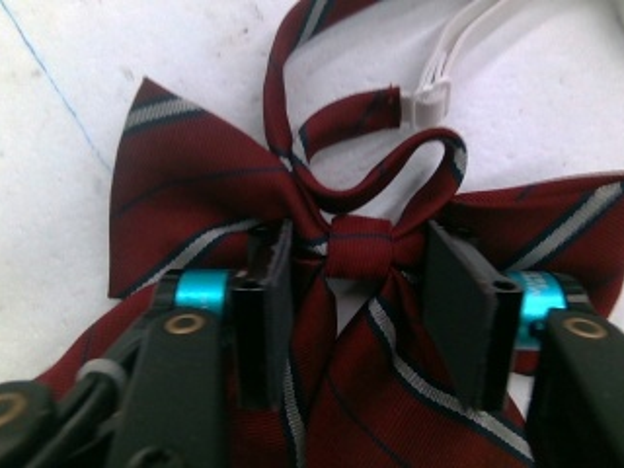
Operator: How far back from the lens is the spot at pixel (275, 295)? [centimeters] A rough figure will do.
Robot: ~7 cm.
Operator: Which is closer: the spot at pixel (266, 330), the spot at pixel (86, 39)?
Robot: The spot at pixel (266, 330).
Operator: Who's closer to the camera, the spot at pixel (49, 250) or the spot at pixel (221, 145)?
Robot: The spot at pixel (221, 145).
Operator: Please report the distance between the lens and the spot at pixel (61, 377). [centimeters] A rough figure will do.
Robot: ~9 cm.
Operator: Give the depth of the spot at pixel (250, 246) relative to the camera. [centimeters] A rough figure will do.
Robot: ~9 cm.
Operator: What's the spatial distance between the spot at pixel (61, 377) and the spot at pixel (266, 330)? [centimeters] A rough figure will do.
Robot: ~6 cm.
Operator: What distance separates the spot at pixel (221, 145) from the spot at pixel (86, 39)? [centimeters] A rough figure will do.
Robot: ~6 cm.
